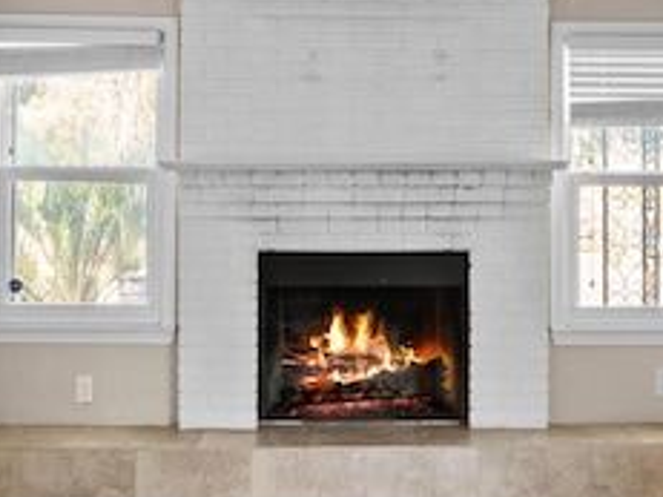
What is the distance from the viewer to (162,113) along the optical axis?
14.2 ft

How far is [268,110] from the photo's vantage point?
4.30m

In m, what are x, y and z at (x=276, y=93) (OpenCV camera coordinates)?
(-0.25, -0.73, 4.30)

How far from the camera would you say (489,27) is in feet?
14.1

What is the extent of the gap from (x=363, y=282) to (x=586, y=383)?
117 centimetres

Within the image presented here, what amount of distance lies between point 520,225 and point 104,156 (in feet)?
6.51

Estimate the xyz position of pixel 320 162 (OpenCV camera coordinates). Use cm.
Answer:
(-5, -40, 421)

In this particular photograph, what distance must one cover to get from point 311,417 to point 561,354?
1225 millimetres

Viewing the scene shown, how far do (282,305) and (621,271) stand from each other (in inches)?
64.5

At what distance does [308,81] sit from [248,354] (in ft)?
4.26

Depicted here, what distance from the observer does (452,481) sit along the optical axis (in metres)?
3.92

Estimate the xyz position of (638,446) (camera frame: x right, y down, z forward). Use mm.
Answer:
(1319, 845, 3918)

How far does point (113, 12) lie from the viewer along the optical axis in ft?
14.2

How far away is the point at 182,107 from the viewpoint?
431 cm

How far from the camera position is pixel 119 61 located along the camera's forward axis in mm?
4339

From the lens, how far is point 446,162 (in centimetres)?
422

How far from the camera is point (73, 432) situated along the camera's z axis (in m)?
4.21

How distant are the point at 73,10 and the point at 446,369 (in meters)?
2.45
